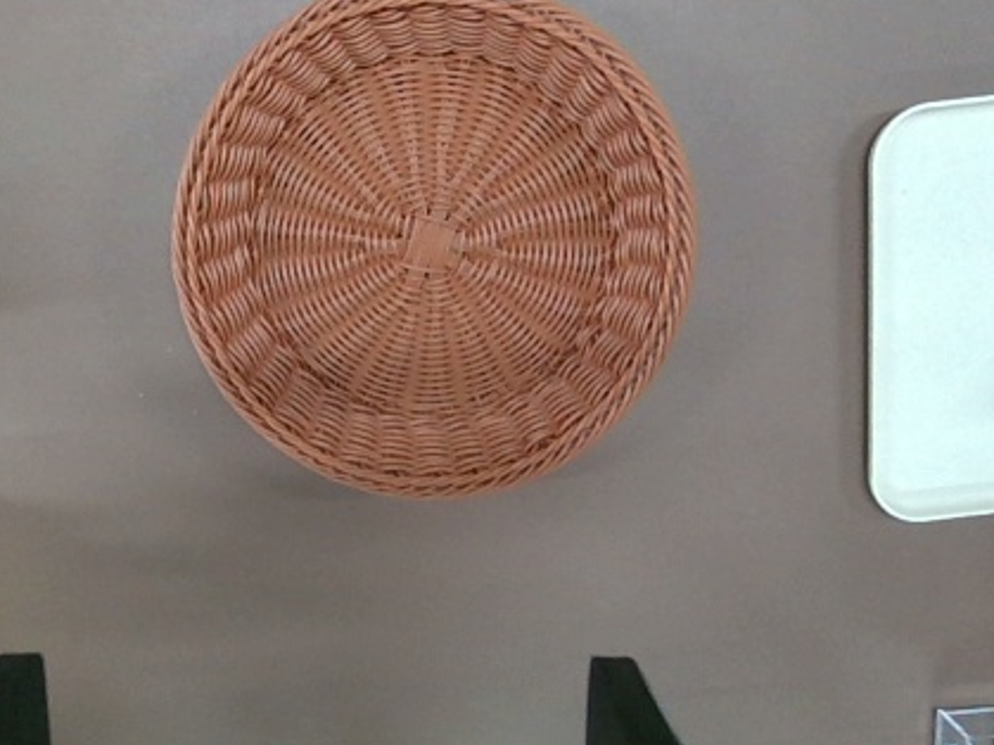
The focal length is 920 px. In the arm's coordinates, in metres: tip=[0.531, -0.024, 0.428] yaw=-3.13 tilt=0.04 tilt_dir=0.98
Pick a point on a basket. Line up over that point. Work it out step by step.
Basket: at (437, 233)
Spot straight below the gripper: (386, 325)
Gap right in the picture ≈ 0.032 m
Gap up in the picture ≈ 0.056 m
Picture right, in the arm's axes = (cos(yaw), sin(yaw)) = (cos(-3.13), sin(-3.13)) = (-1.000, -0.012)
Picture up, in the arm's axes = (-sin(yaw), cos(yaw)) = (0.012, -1.000)
Move = gap right · picture right + gap up · picture up = 0.032 · (-1.000, -0.012) + 0.056 · (0.012, -1.000) = (-0.031, -0.056) m
Goal = tip + move = (0.531, -0.024) + (-0.031, -0.056) = (0.500, -0.080) m
Distance to move = √((-0.031)² + (-0.056)²) = 0.064 m
Lined up to begin with (within 0.02 m)? 0.064 ≥ 0.02, so no
